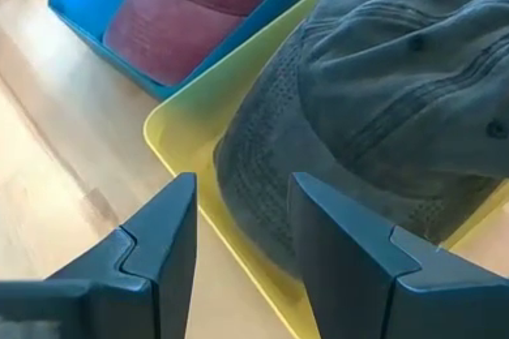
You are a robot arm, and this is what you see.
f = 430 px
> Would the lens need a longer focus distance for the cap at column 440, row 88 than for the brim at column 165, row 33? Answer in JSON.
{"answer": "no"}
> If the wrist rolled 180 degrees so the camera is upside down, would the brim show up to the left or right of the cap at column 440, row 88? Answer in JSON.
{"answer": "right"}
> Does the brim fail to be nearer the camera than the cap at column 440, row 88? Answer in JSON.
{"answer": "yes"}
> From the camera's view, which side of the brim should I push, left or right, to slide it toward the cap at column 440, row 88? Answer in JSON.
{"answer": "left"}
